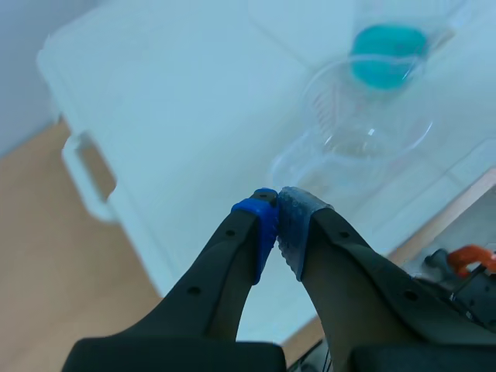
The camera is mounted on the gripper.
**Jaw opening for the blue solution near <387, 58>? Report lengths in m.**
That'd be about 0.068m.

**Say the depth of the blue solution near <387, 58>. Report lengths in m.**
I'd say 0.304m.

